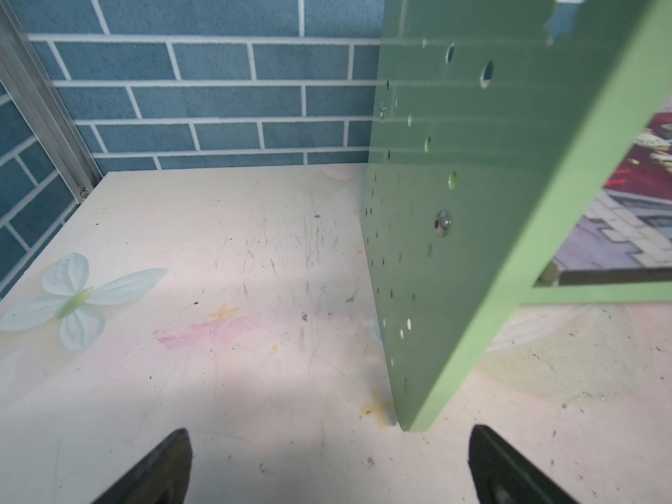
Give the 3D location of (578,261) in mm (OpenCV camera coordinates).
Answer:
(66, 3, 79)

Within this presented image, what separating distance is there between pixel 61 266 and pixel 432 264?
33.0 centimetres

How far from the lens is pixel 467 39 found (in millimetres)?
95

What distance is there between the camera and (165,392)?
17.7 cm

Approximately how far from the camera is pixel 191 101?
38.0 centimetres

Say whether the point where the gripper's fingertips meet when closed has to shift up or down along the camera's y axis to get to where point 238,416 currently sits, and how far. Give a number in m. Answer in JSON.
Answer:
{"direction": "down", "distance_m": 0.038}

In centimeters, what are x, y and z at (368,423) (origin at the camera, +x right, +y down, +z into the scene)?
(2.0, 9.9, 16.9)

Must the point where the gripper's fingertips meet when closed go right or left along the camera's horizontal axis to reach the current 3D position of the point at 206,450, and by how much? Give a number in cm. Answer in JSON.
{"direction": "left", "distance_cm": 7.2}

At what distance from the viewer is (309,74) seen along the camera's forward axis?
0.383 m

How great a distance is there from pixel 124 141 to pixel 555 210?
493mm

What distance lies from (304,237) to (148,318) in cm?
15.5

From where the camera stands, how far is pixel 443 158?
0.111 metres

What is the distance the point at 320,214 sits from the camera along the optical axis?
0.329 metres

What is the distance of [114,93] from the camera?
36.1 cm

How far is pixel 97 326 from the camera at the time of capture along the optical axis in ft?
0.700

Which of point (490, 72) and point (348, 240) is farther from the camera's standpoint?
point (348, 240)

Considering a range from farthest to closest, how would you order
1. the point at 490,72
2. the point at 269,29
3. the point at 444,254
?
the point at 269,29 → the point at 444,254 → the point at 490,72

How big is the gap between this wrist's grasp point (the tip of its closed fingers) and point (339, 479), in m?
0.082

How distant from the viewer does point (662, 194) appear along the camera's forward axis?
0.106m

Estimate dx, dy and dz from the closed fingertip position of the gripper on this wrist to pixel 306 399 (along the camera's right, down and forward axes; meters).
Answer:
(-0.016, 0.032, 0.088)

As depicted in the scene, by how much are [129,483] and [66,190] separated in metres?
0.474

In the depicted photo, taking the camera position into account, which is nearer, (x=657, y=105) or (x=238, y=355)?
(x=657, y=105)

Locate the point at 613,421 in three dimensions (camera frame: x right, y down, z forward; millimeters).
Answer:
(178, 101, 178)

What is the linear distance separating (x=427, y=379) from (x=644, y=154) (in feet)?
0.422

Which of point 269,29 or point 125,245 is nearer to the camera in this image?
point 125,245

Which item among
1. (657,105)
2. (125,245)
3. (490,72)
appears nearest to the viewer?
(657,105)

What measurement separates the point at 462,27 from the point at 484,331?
93 mm
